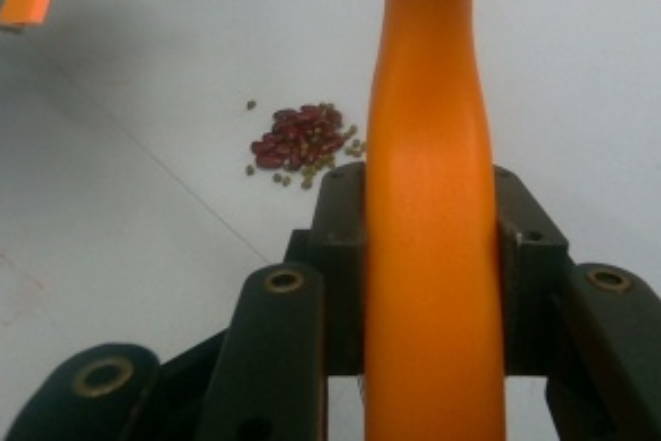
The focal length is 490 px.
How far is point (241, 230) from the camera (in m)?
0.260
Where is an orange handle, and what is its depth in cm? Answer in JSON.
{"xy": [435, 311], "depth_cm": 7.6}
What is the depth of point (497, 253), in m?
0.082
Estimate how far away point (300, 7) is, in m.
0.348
